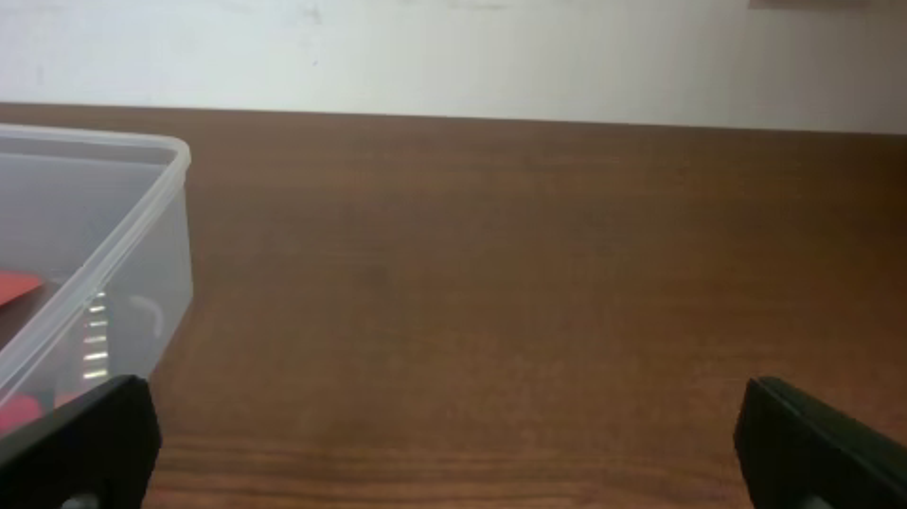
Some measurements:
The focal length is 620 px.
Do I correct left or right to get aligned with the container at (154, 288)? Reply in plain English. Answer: left
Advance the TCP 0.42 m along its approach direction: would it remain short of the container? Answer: nope
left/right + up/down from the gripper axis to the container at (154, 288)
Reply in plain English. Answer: It's 0.142 m left and 0.101 m down.
